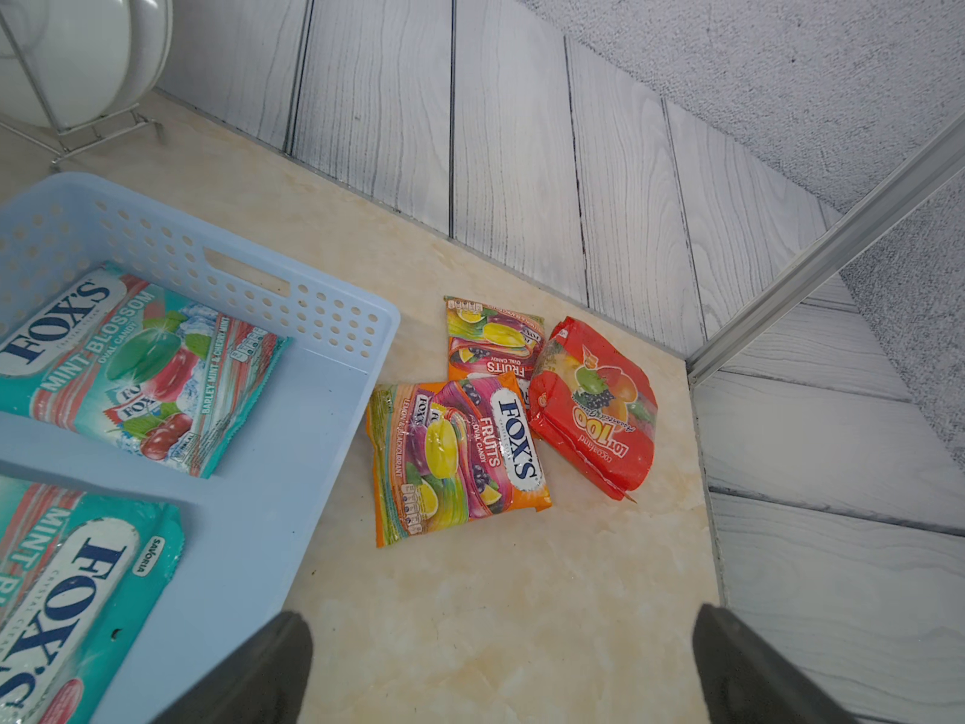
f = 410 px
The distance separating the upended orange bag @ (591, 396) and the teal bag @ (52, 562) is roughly 399 millimetres.
